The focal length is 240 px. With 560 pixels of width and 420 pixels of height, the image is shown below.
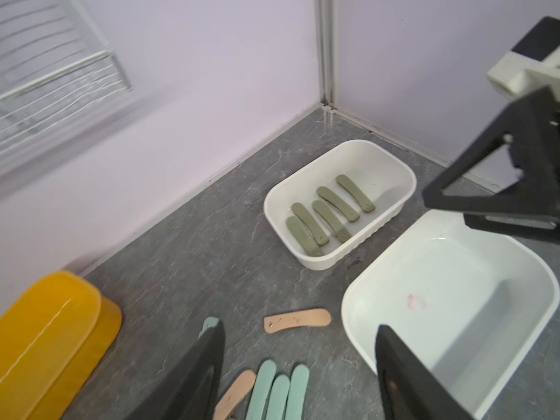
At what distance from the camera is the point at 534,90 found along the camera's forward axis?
0.13 m

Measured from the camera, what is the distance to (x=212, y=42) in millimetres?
450

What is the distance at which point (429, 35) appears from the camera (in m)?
0.41

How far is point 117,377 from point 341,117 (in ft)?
2.19

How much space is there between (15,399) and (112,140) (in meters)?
0.40

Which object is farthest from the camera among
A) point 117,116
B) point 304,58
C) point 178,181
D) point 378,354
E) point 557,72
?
point 304,58

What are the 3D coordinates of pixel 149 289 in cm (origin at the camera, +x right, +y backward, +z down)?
(-23.2, -43.7, 13.3)

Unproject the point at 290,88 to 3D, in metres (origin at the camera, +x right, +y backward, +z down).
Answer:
(0.030, -0.613, -0.297)

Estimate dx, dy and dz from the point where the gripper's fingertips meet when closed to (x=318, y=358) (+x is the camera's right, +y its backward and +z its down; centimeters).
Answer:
(4.8, -22.9, 14.2)

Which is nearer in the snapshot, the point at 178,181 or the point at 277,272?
the point at 277,272

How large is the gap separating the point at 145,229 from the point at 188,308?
0.21m

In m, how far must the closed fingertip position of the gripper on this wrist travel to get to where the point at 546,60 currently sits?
0.20

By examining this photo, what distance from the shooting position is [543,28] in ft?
0.43

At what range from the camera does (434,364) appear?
29.5 cm

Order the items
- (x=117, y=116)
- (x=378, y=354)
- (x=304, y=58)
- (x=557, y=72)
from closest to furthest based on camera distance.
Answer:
(x=378, y=354), (x=557, y=72), (x=117, y=116), (x=304, y=58)

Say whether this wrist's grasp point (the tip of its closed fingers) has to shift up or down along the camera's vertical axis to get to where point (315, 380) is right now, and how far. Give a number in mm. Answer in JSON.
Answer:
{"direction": "down", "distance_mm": 162}

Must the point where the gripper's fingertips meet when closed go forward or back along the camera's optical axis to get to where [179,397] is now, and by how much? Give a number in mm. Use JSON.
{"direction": "back", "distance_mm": 31}

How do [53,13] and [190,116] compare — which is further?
[190,116]

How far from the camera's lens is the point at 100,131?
1.365ft

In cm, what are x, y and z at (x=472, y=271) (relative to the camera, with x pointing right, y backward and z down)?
(29.3, -34.4, 8.7)

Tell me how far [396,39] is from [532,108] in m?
0.44

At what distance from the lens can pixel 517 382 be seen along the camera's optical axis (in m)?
0.27

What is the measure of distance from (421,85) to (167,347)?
25.36 inches

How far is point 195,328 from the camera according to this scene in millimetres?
383

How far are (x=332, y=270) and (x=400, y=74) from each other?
41.6 centimetres

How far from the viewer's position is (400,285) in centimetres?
35.5

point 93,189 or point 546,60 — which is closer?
point 546,60
